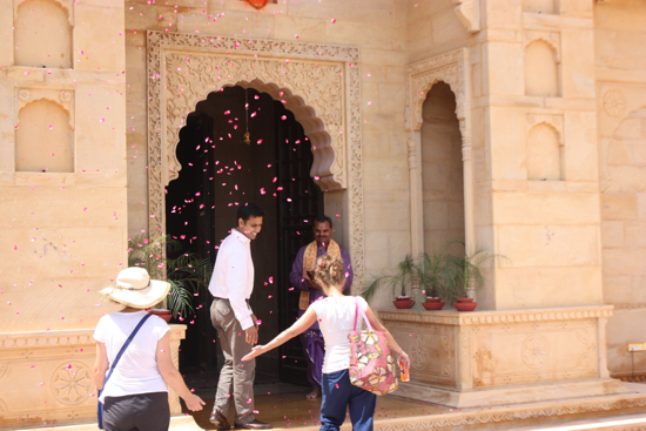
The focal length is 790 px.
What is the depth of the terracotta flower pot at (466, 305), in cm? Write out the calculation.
Endpoints: (453, 305), (477, 304)
Actual size: about 19.8 cm
Size in the image = sqrt((477 - 453)^2 + (305 - 304)^2) = 24 px
Depth = focal length * actual size / size in the image = 790 * 19.8 / 24 = 651.8 cm
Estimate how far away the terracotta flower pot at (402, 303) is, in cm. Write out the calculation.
Endpoints: (393, 302), (415, 302)
Actual size: about 20.2 cm
Size in the image = 415 - 393 = 22 px
Depth = focal length * actual size / size in the image = 790 * 20.2 / 22 = 725.4 cm
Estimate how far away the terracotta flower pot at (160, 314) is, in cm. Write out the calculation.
Endpoints: (151, 309), (170, 321)
Actual size: about 16.4 cm
Size in the image = sqrt((170 - 151)^2 + (321 - 309)^2) = 22 px
Depth = focal length * actual size / size in the image = 790 * 16.4 / 22 = 588.9 cm
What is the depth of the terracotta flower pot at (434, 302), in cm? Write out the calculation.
Endpoints: (422, 303), (444, 303)
Actual size: about 19.5 cm
Size in the image = 444 - 422 = 22 px
Depth = focal length * actual size / size in the image = 790 * 19.5 / 22 = 700.2 cm
